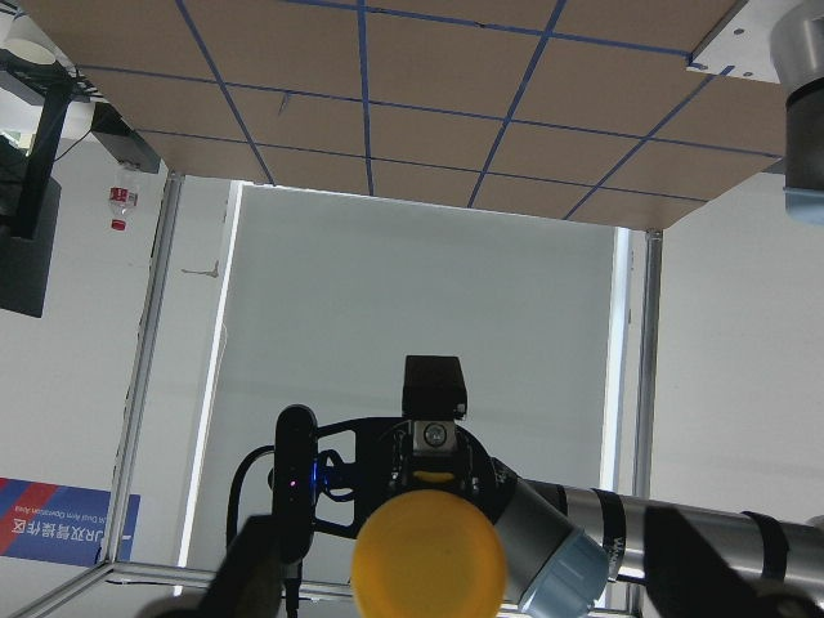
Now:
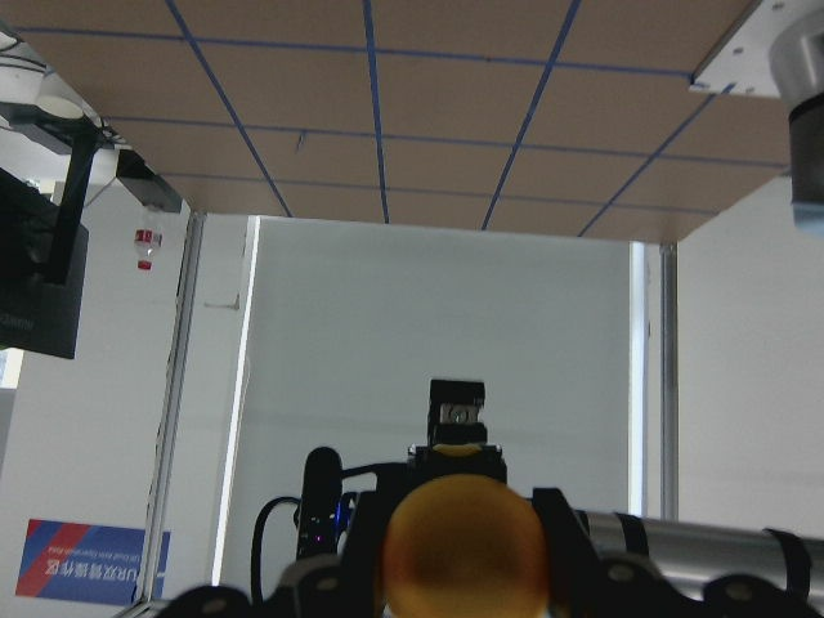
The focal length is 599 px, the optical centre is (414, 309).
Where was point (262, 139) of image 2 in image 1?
[244, 98]
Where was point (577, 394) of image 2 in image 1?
[554, 377]
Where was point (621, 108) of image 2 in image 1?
[616, 86]
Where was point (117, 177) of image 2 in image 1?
[92, 131]
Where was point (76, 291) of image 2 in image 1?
[46, 248]
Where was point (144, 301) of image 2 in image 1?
[120, 263]
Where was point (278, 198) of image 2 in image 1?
[260, 163]
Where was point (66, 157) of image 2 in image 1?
[38, 108]
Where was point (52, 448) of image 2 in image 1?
[20, 408]
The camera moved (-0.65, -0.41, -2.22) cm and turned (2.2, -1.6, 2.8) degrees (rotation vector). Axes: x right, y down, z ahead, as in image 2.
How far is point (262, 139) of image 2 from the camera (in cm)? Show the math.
Match in image 1: (244, 98)
Lens distortion: small
With the camera's turn undone = (244, 98) rotated by (-2.2, 1.6, -2.8) degrees = (255, 133)
Parallax in x = 255 - 262 = -7 px, too small to triangulate
Depth: about 107.2 cm
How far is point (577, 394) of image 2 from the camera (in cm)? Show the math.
Match in image 1: (554, 377)
Lens distortion: small
With the camera's turn undone = (554, 377) rotated by (-2.2, 1.6, -2.8) degrees = (576, 394)
Parallax in x = 576 - 577 = -1 px, too small to triangulate
Depth: about 248.8 cm
